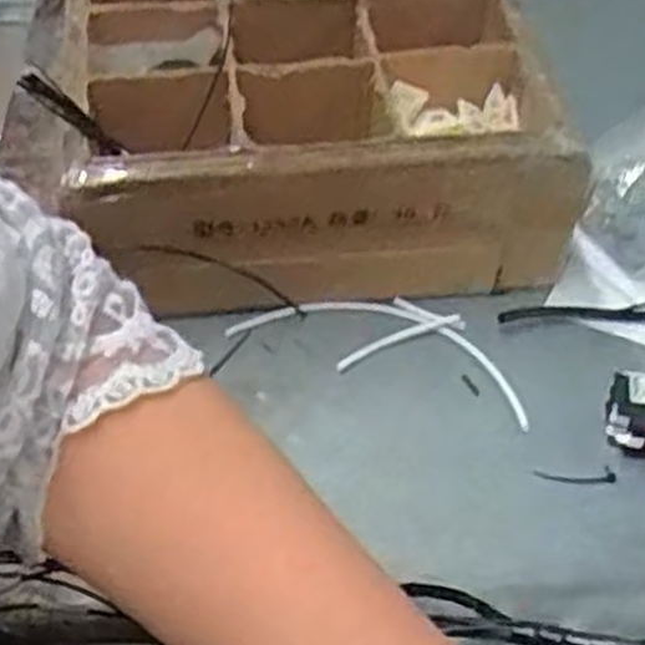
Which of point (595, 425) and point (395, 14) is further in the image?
point (395, 14)

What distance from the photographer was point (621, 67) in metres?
0.86

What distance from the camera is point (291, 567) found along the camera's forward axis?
0.935ft

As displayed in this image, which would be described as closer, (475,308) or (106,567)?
(106,567)

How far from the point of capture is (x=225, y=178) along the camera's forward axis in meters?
0.51

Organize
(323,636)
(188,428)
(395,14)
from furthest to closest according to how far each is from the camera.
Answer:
(395,14)
(188,428)
(323,636)

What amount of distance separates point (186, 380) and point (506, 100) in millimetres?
348

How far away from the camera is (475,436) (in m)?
0.52

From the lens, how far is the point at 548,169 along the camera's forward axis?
1.805ft

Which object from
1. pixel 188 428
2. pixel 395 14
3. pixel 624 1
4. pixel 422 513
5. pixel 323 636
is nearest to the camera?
pixel 323 636

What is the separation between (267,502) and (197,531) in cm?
2.3

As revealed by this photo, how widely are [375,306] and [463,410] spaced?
84 mm

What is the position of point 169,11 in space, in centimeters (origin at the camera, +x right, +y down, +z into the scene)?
(-9.3, -18.6, 60.2)

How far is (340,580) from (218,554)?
0.119 ft

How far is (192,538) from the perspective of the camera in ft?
0.95

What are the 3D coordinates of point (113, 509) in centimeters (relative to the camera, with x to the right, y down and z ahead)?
(-6.3, 5.7, 29.2)

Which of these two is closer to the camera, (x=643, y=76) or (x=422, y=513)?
(x=422, y=513)

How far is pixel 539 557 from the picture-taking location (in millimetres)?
470

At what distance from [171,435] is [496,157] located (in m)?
0.29

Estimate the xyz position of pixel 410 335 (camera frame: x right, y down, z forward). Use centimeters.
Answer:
(4.9, 0.8, 56.7)

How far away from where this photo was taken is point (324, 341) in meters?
0.56

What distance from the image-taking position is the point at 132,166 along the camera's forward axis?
1.677ft

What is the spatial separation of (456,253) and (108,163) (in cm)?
19.7
